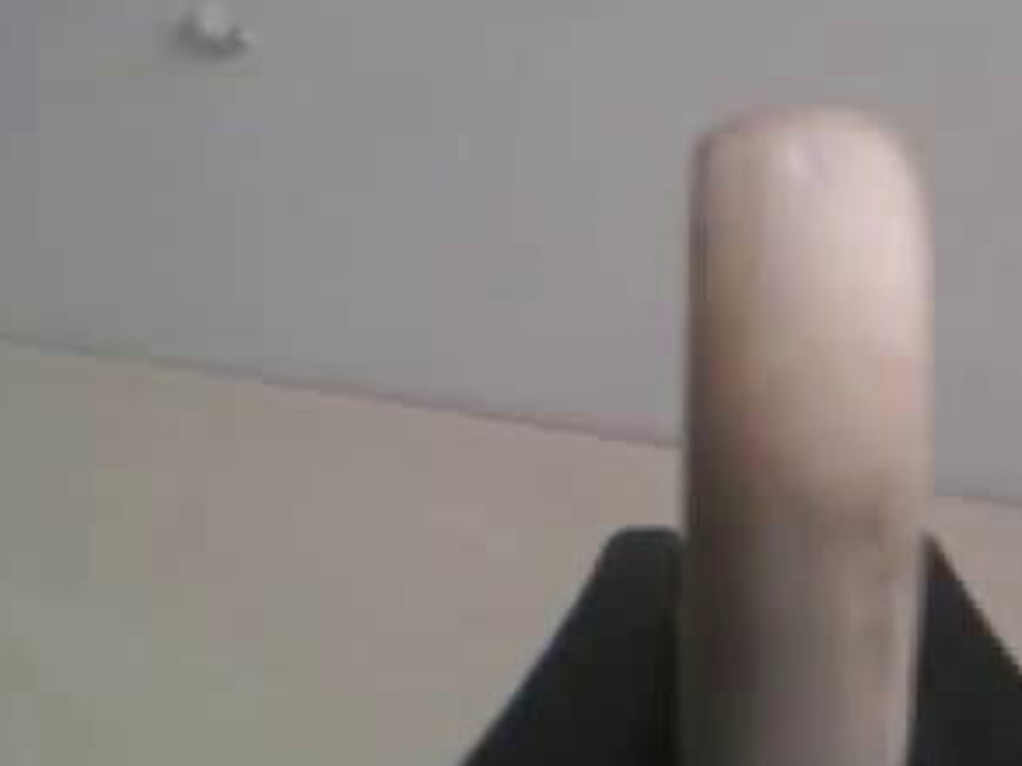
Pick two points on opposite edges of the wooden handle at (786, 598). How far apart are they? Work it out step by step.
Actual size ~ 1.2 cm
Endpoints: (684, 595), (919, 602)
Size in the image = sqrt((919 - 684)**2 + (602 - 595)**2) = 235 px
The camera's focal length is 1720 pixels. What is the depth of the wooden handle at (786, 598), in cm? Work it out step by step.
Distance = focal length * actual size / size in the image = 1720 * 1.2 / 235 = 8.8 cm
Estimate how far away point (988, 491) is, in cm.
49.5
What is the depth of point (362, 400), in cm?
55.7
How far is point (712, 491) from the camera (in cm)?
8.2
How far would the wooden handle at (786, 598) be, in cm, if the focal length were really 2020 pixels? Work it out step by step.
Distance = focal length * actual size / size in the image = 2020 * 1.2 / 235 = 10.3 cm
